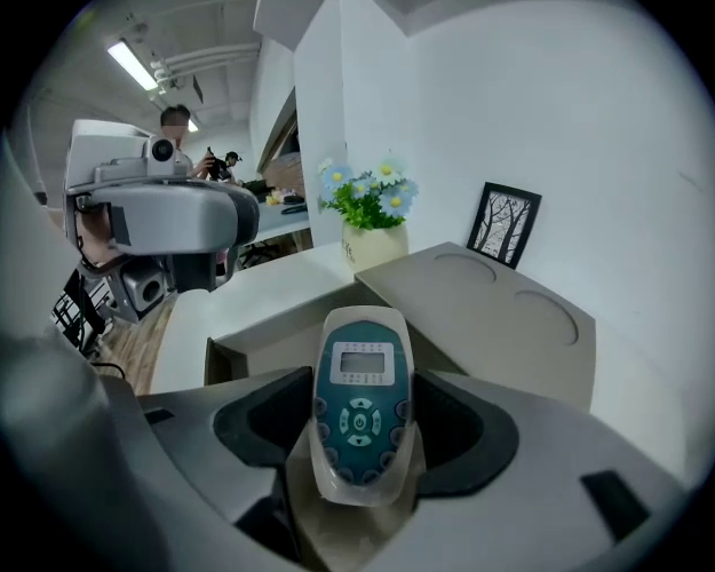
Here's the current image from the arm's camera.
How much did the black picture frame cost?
I can't tell the frame's price from the photo.

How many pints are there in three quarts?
Six pints.

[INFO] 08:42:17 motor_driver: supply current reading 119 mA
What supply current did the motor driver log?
The motor driver logged a supply current of 119 mA.

Say which is more distant from the camera: the spot at column 267, row 273 or the remote control near column 362, row 388.
spot at column 267, row 273

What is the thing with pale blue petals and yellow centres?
It's a bunch of daisy-like flowers in a cream-coloured pot.

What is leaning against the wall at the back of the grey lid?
It's a framed picture of bare trees.

Which sits in front relative to the camera, the spot at column 308, row 360 or the spot at column 494, row 354?
spot at column 494, row 354

What's the camera depth reading for the spot at column 339, row 326? I need it in millimetres. Just the number.
102

